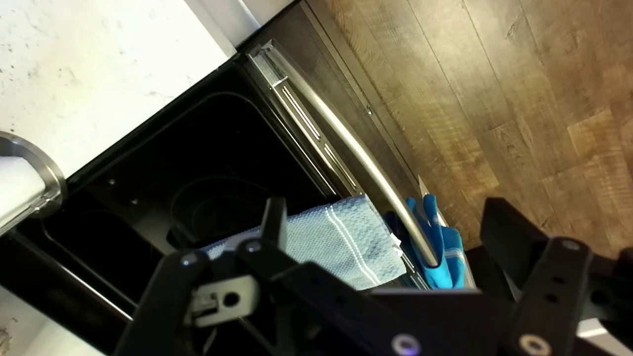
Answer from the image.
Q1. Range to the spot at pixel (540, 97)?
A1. roughly 1.36 m

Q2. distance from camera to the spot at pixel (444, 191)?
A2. roughly 1.60 m

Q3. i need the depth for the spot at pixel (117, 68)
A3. roughly 0.51 m

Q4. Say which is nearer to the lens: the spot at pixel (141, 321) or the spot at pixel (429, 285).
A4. the spot at pixel (141, 321)

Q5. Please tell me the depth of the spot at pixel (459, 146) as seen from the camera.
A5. roughly 1.48 m

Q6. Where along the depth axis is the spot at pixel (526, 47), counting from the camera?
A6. roughly 1.27 m

